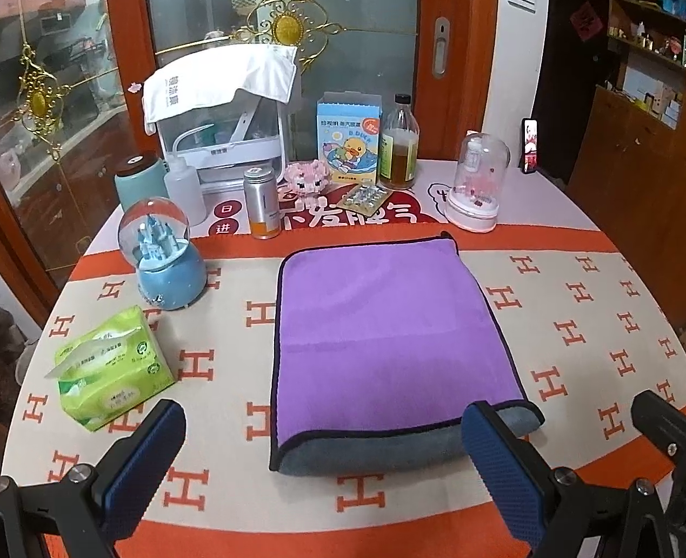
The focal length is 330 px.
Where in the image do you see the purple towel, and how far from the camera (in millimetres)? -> (387, 333), 408 mm
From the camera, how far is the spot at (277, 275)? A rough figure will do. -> approx. 484 mm
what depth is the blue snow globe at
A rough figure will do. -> approx. 388 mm
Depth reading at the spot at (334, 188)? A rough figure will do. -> approx. 679 mm
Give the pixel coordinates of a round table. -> (592, 333)
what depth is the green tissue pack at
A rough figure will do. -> approx. 285 mm
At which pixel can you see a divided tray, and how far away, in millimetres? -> not found
